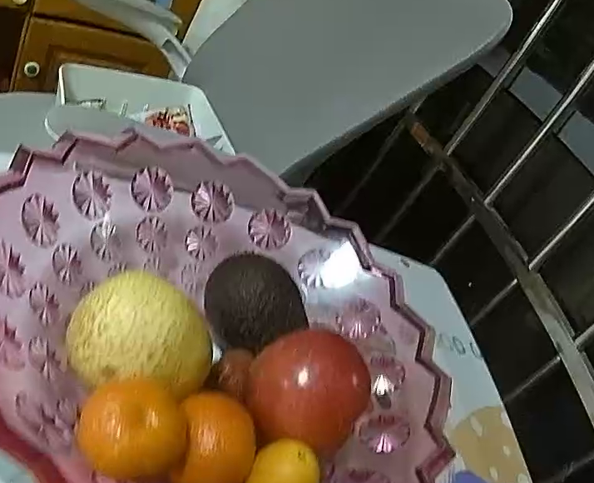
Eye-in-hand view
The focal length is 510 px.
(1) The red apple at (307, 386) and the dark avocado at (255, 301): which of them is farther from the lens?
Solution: The dark avocado is farther.
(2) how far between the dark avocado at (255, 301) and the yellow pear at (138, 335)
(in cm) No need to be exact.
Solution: It's about 9 cm.
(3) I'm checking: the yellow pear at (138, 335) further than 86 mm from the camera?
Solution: Yes.
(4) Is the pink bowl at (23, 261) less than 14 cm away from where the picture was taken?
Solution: No.
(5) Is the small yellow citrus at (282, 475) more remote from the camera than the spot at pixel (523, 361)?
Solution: No.
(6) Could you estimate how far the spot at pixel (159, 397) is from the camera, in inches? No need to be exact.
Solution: It's 7 in away.
